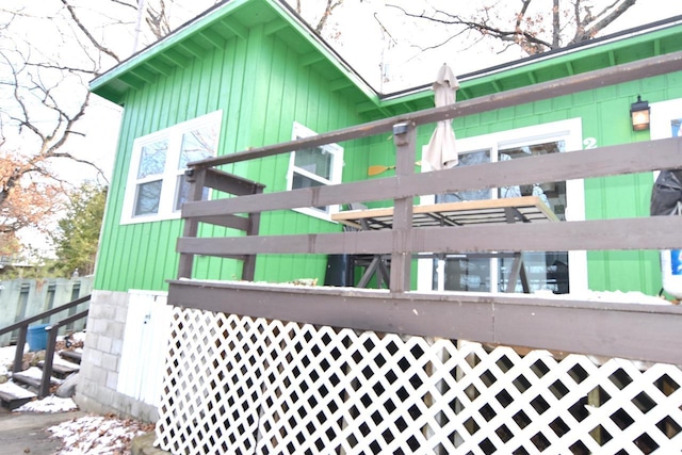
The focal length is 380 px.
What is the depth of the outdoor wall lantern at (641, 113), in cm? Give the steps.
Edge pixels: (638, 95), (638, 131)
True span ≈ 35.5 cm
Span in pixels = 131 − 95 = 36 px
Depth = focal length × true span / span in pixels = 380 × 35.5 / 36 = 374.7 cm
